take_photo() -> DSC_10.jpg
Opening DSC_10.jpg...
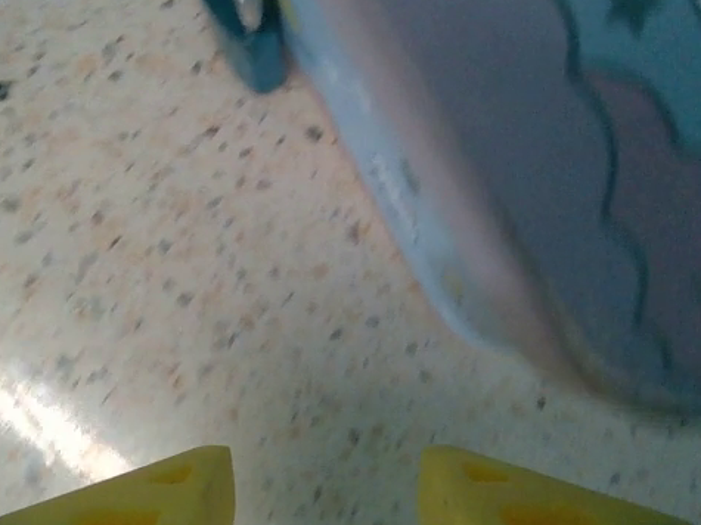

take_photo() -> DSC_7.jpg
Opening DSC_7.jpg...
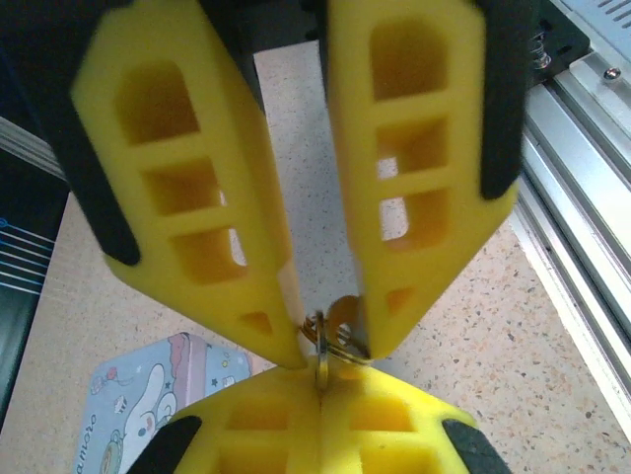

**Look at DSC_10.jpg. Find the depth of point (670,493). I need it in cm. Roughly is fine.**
13

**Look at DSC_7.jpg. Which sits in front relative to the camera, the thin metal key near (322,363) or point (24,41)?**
point (24,41)

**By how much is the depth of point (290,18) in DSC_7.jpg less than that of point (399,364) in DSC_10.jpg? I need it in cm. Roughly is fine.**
4

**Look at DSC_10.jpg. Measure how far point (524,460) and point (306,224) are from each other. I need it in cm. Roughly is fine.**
7

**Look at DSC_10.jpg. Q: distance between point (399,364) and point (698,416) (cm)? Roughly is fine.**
7

